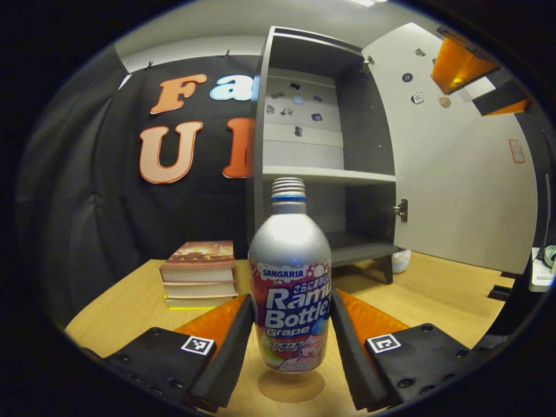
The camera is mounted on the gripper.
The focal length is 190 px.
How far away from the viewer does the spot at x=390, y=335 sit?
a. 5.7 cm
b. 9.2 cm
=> a
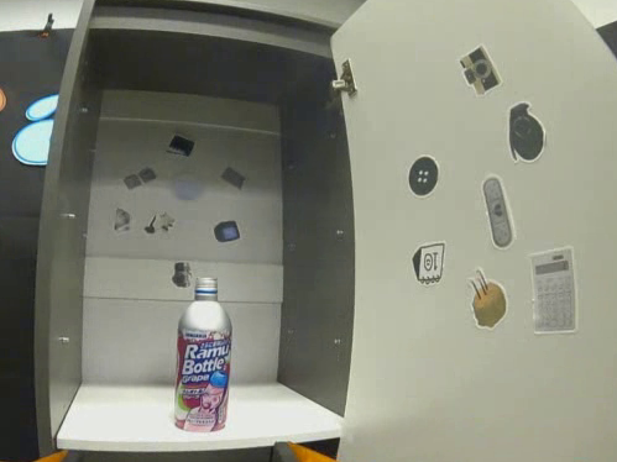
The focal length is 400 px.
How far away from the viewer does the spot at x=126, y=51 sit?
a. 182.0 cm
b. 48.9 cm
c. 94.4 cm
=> b
